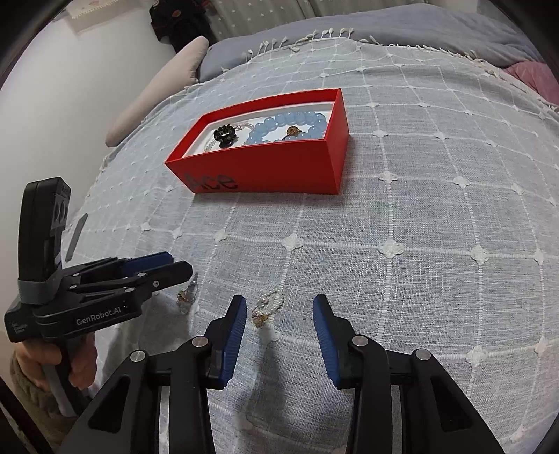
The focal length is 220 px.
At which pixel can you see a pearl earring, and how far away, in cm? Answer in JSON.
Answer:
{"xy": [268, 306], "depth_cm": 14.9}

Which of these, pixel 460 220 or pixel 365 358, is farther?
pixel 460 220

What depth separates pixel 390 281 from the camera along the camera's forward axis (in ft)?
0.411

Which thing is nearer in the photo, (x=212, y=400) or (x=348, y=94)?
(x=212, y=400)

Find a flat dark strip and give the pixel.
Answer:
(75, 238)

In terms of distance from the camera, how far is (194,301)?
174 mm

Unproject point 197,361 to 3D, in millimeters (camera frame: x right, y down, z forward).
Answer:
(-30, 42, 66)

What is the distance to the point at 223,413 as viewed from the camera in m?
0.118

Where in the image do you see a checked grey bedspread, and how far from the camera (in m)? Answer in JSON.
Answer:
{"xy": [419, 210], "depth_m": 0.139}

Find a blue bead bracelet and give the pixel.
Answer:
(293, 125)

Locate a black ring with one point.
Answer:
(224,134)

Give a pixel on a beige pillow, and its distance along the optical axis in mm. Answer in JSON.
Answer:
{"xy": [157, 98], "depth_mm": 622}

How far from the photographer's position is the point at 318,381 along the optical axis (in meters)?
0.112

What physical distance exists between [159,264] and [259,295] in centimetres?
10.8

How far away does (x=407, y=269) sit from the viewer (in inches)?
4.88

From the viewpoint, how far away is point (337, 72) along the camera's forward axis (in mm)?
297

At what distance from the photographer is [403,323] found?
110 millimetres

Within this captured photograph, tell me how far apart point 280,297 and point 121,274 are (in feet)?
0.500

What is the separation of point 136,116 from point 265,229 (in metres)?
0.938

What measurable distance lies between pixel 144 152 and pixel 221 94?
0.834ft

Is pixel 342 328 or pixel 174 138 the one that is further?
pixel 174 138

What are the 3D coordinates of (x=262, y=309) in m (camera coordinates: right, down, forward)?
(-0.013, 0.046, 0.150)

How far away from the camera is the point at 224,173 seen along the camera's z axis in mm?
194
